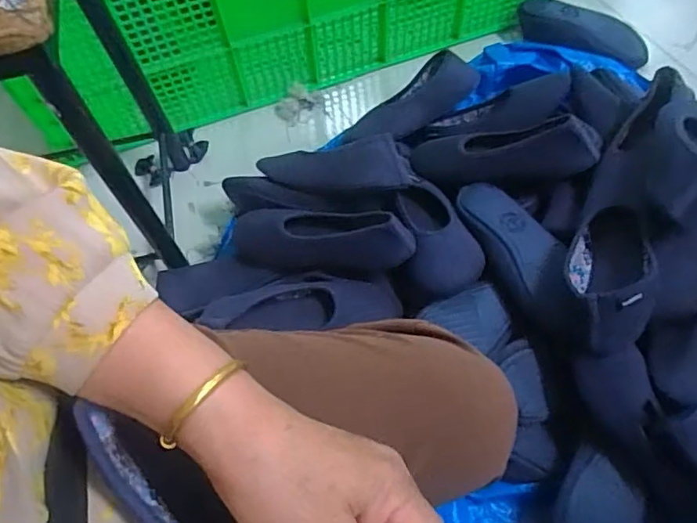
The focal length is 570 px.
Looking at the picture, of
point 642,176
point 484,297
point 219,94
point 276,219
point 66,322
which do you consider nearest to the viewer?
point 66,322

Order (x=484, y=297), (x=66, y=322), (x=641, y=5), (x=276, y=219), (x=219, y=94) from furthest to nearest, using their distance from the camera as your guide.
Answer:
(x=641, y=5)
(x=219, y=94)
(x=276, y=219)
(x=484, y=297)
(x=66, y=322)

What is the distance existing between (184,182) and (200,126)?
0.417 feet

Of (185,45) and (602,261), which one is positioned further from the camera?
(185,45)

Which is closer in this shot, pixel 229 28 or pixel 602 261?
pixel 602 261

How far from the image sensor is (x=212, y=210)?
3.274 ft

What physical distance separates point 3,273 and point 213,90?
0.873 m

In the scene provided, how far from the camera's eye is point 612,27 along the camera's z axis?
1.119 metres

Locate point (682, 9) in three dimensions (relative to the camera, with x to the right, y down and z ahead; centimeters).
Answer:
(68.9, -52.1, 117.0)

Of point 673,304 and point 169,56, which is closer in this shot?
point 673,304

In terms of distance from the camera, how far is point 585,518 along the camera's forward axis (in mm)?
678

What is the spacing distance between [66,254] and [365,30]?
0.945 metres

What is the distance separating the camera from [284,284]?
0.786 meters

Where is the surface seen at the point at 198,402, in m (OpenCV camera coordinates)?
(-0.066, 0.062, 0.250)

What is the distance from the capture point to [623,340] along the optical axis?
629 millimetres

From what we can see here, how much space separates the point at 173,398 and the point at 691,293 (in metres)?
0.641

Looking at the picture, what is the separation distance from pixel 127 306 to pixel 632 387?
0.610 m

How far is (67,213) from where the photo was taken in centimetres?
26.0

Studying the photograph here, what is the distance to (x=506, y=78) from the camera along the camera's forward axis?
100.6 cm

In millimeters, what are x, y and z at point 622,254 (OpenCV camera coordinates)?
(341, -8, 706)

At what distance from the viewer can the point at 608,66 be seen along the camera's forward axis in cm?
99.7

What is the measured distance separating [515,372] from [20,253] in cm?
60.6

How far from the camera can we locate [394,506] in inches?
9.77
